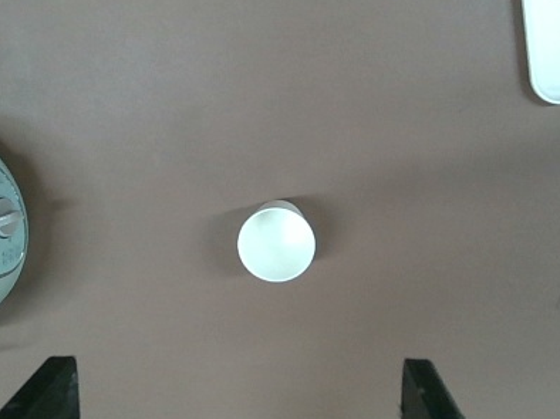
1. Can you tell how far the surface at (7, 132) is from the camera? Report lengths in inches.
24 inches.
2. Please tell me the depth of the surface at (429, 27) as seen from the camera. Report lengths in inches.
23 inches.
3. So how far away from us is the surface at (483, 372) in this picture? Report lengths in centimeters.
67 centimeters.
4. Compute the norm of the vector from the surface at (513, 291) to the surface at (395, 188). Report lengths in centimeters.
19 centimeters.
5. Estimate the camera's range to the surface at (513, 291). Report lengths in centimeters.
65 centimeters.
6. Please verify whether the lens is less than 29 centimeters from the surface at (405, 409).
Yes.
